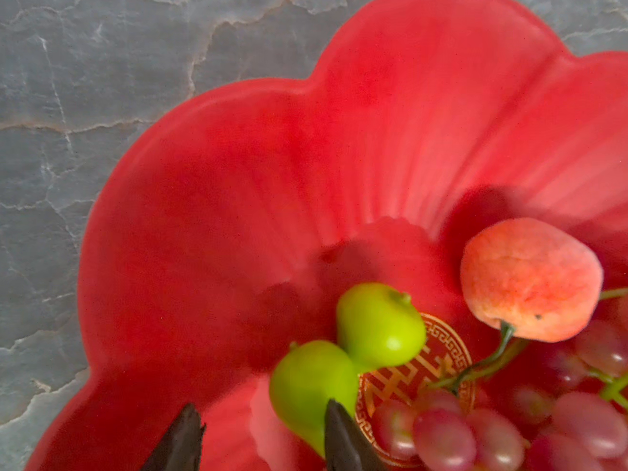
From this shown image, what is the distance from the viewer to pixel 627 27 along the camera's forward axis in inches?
7.73

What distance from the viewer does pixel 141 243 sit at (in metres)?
0.075

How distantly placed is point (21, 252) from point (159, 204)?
7.6 cm

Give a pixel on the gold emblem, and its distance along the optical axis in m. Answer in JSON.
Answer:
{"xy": [419, 373], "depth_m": 0.147}

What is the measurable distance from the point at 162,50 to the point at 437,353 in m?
0.167

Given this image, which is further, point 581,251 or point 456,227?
point 456,227

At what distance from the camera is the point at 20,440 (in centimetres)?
10.2

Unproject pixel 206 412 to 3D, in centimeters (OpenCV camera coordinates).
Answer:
(-3.7, 5.6, 10.6)

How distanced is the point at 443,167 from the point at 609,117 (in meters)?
0.053

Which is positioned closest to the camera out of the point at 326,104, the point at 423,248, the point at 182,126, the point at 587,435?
the point at 182,126

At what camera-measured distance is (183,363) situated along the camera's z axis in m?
0.095

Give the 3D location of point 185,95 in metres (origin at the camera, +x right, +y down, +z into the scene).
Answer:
(-0.053, -0.054, 0.126)

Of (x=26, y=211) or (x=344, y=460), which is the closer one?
(x=344, y=460)

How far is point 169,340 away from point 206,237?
0.030 m

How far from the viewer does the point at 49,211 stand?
10.9cm

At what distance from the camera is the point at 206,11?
5.14 inches

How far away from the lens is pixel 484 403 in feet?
0.508

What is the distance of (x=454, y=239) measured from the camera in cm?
15.5
